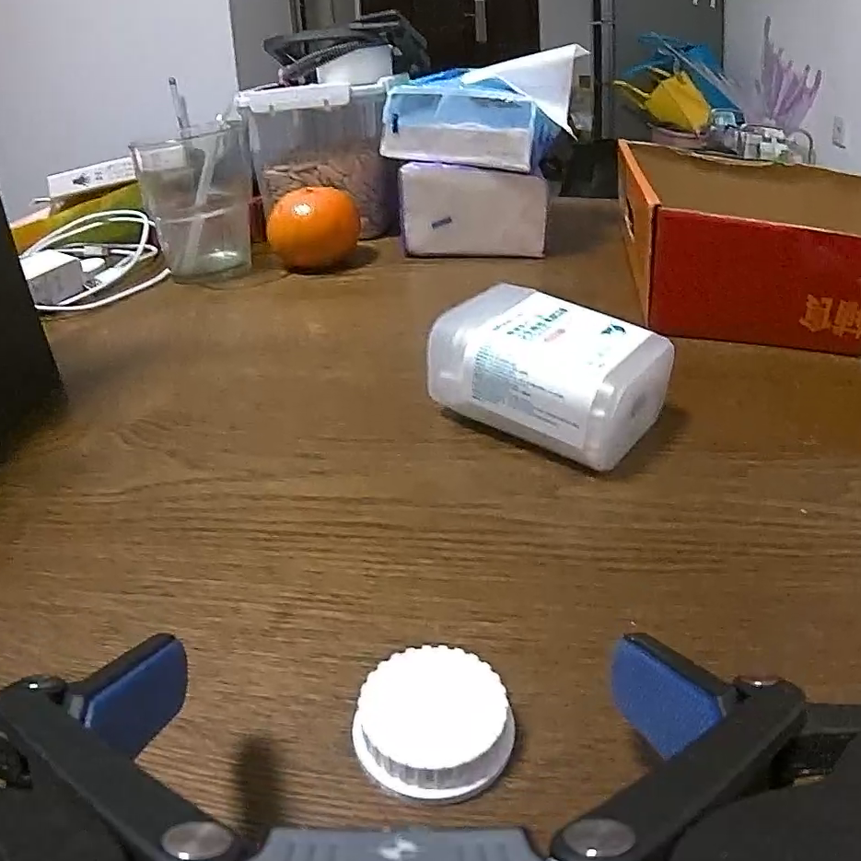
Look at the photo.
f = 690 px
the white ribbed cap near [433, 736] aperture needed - 39 millimetres
